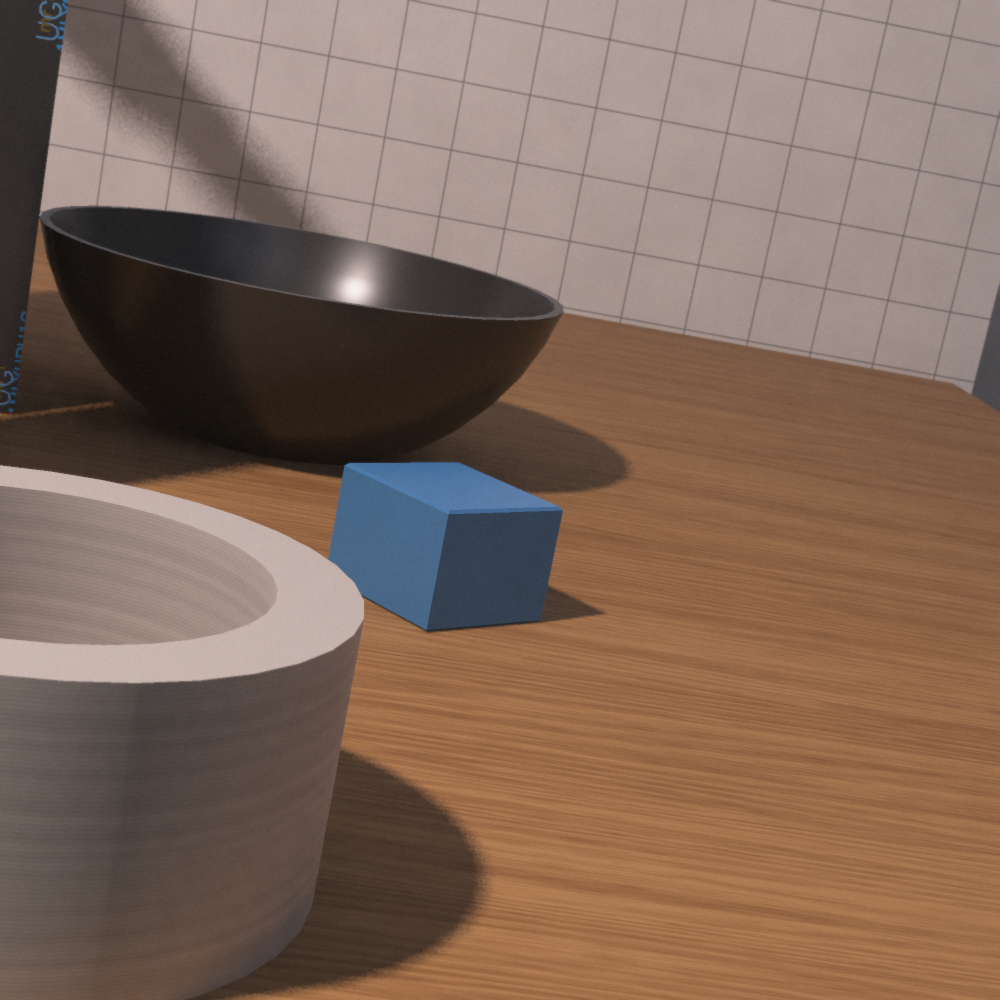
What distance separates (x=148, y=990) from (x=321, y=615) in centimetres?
6.0

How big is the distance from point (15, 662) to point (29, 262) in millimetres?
345

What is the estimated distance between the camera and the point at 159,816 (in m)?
0.247

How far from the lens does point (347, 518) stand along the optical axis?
461 mm

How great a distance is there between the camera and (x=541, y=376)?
2.722 ft

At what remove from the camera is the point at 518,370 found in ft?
1.927

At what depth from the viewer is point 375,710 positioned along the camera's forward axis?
1.261 feet

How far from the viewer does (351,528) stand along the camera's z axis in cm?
46.0

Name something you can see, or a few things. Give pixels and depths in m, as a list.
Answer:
- block (444, 544): 0.436 m

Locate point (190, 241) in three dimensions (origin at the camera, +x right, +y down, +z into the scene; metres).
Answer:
(-0.110, -0.092, 0.666)

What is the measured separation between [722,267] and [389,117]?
8.03 inches

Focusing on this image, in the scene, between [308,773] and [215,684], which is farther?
[308,773]

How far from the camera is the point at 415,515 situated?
0.442 metres

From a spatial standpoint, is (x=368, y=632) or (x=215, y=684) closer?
(x=215, y=684)

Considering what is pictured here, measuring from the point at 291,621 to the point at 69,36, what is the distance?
80.3cm

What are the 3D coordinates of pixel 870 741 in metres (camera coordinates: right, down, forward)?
(0.084, 0.055, 0.425)

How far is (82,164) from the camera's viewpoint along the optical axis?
40.27 inches

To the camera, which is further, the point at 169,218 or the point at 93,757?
the point at 169,218
